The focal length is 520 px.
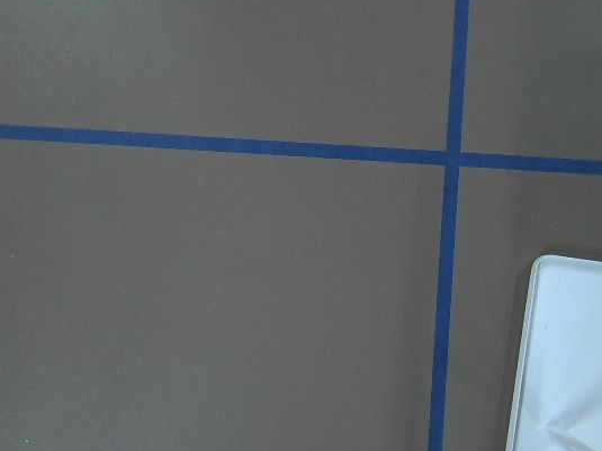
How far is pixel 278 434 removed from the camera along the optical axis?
36.4 centimetres

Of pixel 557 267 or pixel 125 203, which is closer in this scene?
pixel 557 267

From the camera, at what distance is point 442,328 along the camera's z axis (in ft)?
1.178

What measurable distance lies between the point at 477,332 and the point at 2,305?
1.104ft

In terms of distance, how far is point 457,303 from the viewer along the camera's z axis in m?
0.360

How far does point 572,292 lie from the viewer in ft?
1.156

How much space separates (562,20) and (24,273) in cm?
42.0

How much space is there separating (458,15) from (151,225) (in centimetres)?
26.2

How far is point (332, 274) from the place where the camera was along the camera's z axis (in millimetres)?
366

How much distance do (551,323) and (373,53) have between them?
0.226 m

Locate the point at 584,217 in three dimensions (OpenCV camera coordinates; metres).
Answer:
(0.197, -0.006, 0.357)

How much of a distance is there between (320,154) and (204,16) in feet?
0.422

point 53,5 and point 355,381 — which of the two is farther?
point 53,5

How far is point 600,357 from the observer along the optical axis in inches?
13.74

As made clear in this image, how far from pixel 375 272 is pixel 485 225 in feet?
0.275

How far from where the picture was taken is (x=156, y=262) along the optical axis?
1.229ft

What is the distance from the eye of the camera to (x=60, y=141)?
38.3cm

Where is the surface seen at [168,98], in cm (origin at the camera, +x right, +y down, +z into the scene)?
(-9.4, -9.0, 37.9)

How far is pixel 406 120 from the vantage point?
1.206 feet

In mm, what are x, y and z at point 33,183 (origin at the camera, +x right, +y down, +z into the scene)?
(-191, -29, 383)
